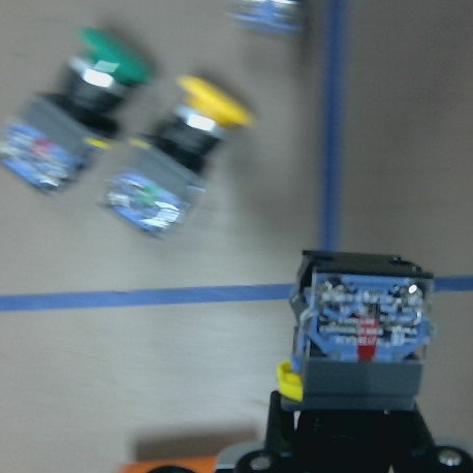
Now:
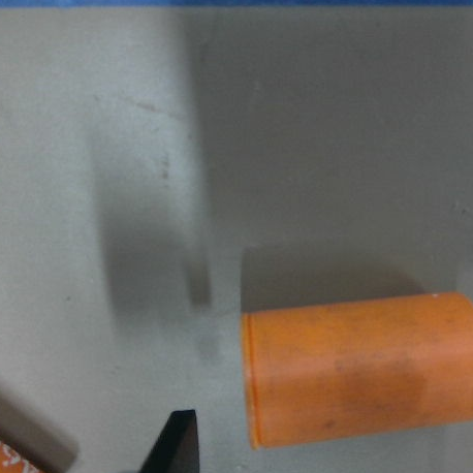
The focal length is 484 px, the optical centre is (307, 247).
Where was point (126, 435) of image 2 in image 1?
out of view
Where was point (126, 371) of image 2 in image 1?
out of view
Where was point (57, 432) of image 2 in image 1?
out of view
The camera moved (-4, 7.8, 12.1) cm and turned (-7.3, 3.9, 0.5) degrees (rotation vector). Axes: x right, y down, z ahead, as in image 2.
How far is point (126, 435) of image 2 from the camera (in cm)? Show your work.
In image 1: out of view, so can't triangulate
Depth by eye ≈ 20.4 cm
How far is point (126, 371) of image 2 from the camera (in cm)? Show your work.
In image 1: out of view, so can't triangulate
Depth by eye ≈ 19.1 cm
